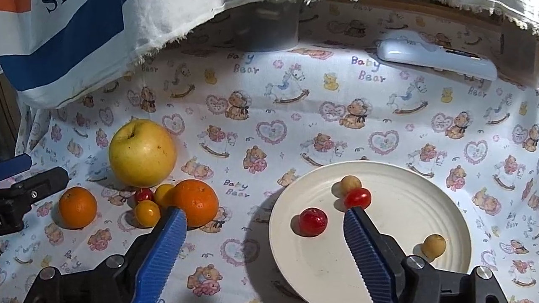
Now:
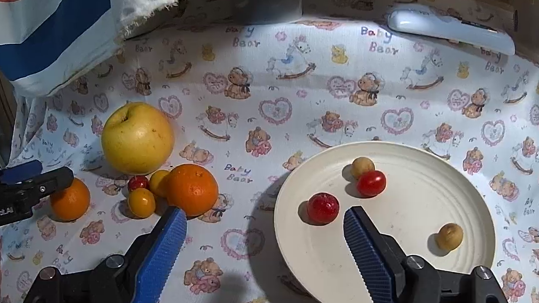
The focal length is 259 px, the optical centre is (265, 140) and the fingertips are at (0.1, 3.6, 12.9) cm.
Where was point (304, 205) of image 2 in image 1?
[295, 219]
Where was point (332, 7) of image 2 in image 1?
[327, 34]
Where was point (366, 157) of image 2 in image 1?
[354, 175]
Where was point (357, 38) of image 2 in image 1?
[347, 67]
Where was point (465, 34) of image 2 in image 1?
[449, 62]
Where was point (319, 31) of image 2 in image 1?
[313, 60]
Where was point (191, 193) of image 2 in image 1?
[195, 206]
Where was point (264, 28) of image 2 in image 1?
[263, 56]
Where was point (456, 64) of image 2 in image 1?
[440, 90]
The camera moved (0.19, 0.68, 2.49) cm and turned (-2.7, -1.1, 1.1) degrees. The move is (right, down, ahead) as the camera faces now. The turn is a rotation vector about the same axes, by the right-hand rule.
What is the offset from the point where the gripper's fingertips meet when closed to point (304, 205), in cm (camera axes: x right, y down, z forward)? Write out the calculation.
Same point in image 1: (295, 219)
Lens distortion: small
Corrected for the turn = (295, 219) rotated by (2.7, 1.1, -1.1) degrees = (301, 205)
Shift in x = 301 - 304 = -3 px, too small to triangulate
Depth: about 22.1 cm
Right of the camera: about 3.4 cm
Down from the camera: about 5.7 cm
From the fingertips = (right, down, depth) - fingertips = (3.4, 5.7, 22.1) - (0.1, 3.6, 12.9) = (3.3, 2.1, 9.2) cm
Between the fingers? no
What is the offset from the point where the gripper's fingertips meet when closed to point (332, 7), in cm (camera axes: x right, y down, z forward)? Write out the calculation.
Same point in image 1: (327, 34)
Lens distortion: too large to triangulate
Depth: about 28.3 cm
Right of the camera: about 8.3 cm
Down from the camera: about -16.5 cm
From the fingertips = (right, down, depth) - fingertips = (8.3, -16.5, 28.3) - (0.1, 3.6, 12.9) = (8.2, -20.1, 15.4) cm
Between the fingers? no
